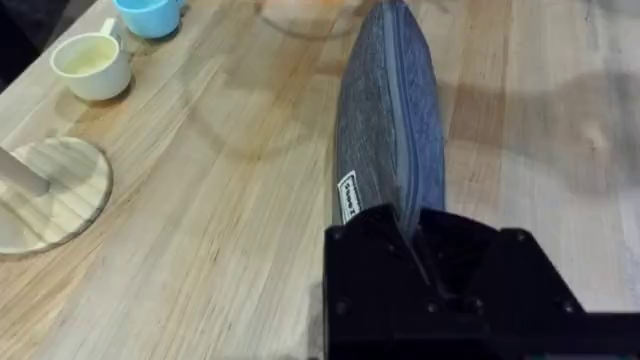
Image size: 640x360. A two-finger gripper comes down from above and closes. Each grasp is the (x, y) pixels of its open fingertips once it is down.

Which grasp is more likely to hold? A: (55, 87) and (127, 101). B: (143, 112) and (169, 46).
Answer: A

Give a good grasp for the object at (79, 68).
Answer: [[58, 95], [144, 58]]

